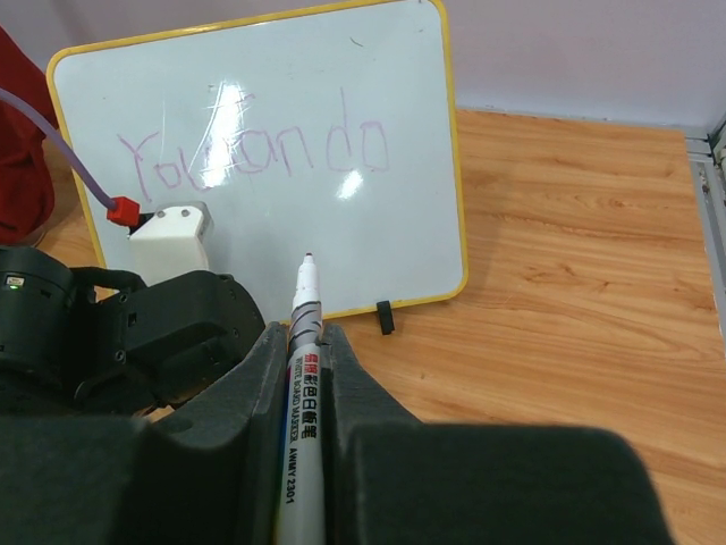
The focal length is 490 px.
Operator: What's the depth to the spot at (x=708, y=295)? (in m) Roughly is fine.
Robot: 0.51 m
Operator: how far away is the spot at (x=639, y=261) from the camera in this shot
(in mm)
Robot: 540 mm
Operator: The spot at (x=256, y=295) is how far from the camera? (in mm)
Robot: 468 mm
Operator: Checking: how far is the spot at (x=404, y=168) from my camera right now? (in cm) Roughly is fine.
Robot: 45 cm
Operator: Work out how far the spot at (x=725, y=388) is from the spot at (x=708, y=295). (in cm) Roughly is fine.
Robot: 10 cm
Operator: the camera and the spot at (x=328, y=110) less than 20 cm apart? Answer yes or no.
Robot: No
